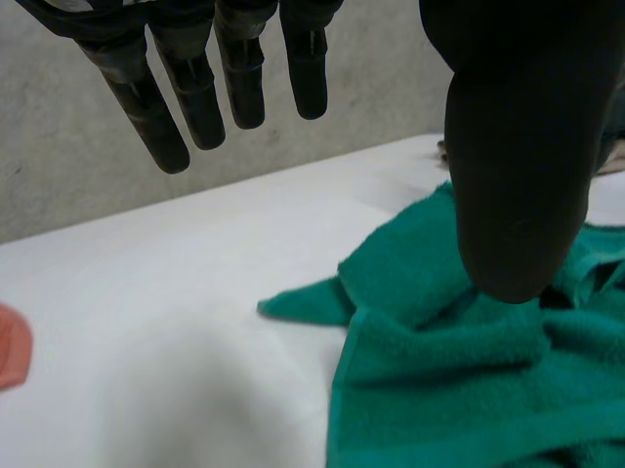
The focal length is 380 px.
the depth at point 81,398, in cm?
Point 81,398 is at a depth of 27.5 centimeters.
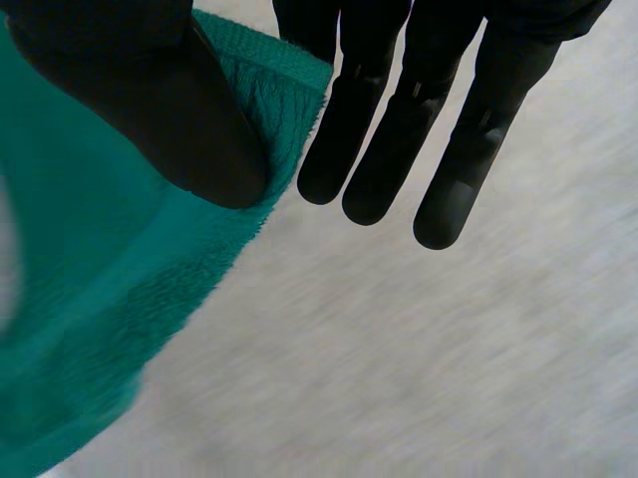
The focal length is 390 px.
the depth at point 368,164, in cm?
Point 368,164 is at a depth of 13.1 centimeters.
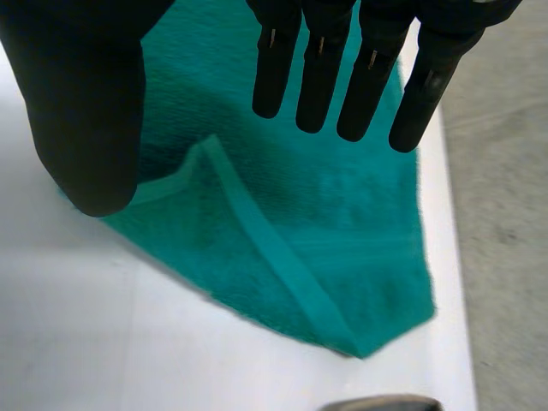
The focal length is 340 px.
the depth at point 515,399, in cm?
Point 515,399 is at a depth of 46.8 centimeters.
